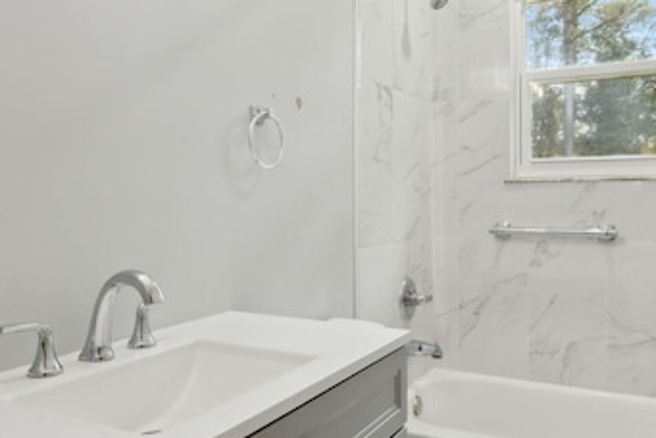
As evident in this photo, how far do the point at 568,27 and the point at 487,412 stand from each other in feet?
5.41

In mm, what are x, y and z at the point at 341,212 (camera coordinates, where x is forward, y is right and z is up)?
(2033, 44, 21)

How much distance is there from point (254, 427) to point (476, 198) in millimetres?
2104

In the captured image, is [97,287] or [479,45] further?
[479,45]

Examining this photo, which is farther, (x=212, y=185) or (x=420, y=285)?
(x=420, y=285)

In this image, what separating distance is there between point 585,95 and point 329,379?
2.08m

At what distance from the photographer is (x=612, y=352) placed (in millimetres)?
2443

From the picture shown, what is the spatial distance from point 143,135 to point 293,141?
0.59m

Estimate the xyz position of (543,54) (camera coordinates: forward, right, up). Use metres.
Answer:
(2.64, 0.92, 0.70)

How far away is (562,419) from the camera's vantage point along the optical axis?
8.05ft

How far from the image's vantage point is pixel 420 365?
2.66m

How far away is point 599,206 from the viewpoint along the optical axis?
246cm

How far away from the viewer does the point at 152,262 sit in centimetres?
129

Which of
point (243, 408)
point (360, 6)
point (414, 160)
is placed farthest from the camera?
point (414, 160)

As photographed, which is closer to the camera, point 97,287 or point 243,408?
point 243,408

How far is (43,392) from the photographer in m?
0.91

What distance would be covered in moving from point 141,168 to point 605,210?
1.90 metres

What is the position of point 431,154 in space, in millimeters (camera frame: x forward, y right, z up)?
(2766, 465, 287)

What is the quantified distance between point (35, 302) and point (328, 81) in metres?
1.19

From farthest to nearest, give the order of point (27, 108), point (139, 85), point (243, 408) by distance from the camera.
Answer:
point (139, 85), point (27, 108), point (243, 408)

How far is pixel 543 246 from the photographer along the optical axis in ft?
8.43

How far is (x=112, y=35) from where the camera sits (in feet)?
3.90

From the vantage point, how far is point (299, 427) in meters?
0.87
